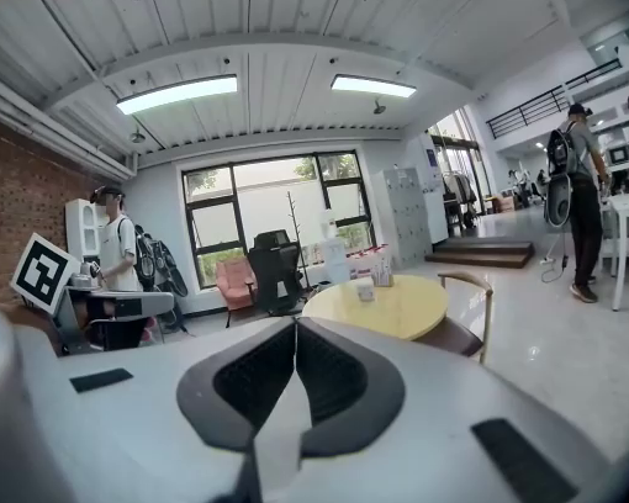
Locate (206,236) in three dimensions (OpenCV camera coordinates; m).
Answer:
(-1.940, -0.242, 3.017)

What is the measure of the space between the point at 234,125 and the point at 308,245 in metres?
2.515

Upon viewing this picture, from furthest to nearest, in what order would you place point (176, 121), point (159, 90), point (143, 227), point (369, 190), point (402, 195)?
point (369, 190), point (402, 195), point (143, 227), point (176, 121), point (159, 90)

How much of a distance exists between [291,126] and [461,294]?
358.4 centimetres

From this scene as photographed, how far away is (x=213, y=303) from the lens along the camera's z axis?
9.343 feet

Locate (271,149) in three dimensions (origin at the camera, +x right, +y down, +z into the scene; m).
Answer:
(-0.746, -1.821, 2.965)

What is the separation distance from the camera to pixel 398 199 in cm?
320.9

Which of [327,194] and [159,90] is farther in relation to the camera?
[327,194]

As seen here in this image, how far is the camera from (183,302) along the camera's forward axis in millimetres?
2677

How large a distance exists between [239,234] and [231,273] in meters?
0.765

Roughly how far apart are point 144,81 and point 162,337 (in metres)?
3.131

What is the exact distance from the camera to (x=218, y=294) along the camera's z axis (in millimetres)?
2864

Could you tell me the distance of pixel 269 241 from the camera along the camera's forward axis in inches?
65.73

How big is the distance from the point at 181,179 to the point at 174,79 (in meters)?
1.952

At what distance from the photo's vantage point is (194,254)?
2.936m

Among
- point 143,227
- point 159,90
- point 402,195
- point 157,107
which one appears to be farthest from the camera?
point 402,195

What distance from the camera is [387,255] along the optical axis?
343.3 cm

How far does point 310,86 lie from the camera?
1.880 metres

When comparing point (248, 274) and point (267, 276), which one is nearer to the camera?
point (267, 276)

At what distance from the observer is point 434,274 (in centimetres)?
273.2

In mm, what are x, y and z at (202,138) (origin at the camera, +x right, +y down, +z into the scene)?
(-1869, -1873, 2440)

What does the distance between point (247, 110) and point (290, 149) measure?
1.151 meters
